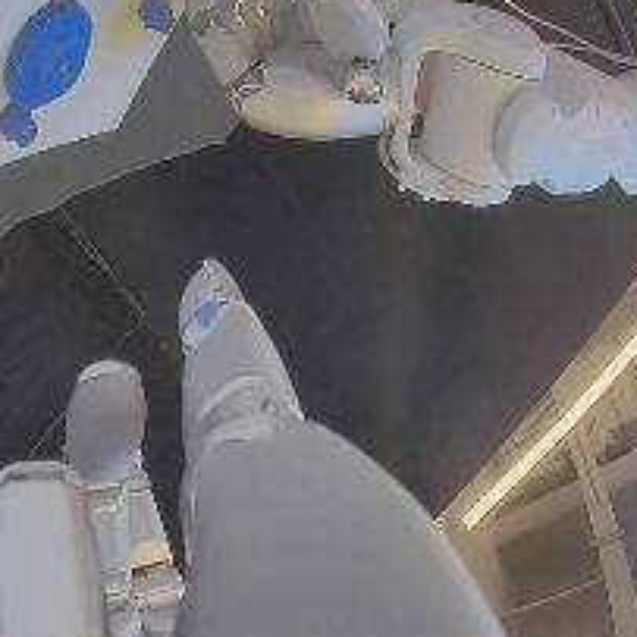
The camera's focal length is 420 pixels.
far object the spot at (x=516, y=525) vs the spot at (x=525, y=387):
The spot at (x=516, y=525)
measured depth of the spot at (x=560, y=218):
1193 mm
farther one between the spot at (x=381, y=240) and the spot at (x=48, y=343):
The spot at (x=381, y=240)
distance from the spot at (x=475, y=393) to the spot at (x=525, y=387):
185 mm
